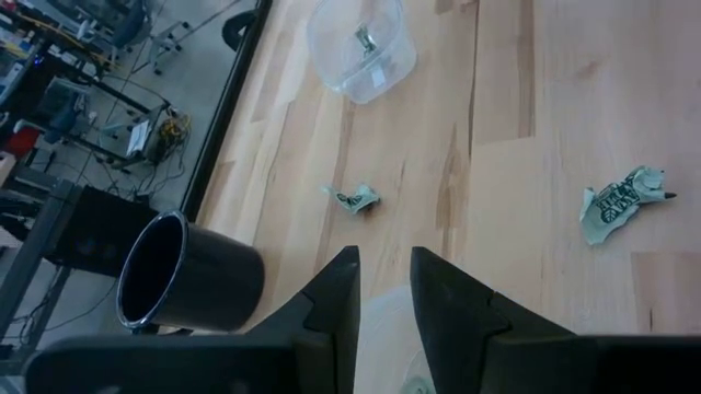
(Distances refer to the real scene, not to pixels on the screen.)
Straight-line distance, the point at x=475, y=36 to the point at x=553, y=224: 18.0 centimetres.
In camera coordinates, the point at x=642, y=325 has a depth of 16.7 centimetres.
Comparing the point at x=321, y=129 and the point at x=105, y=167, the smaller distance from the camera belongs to the point at x=321, y=129.
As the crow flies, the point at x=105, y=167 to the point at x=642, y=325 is 387.8 centimetres.
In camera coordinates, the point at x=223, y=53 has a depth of 291.7 centimetres.
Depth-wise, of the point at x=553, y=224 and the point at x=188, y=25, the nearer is the point at x=553, y=224.
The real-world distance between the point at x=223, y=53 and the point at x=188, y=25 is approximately 110.2 centimetres.
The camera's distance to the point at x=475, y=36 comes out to 29.9 centimetres.
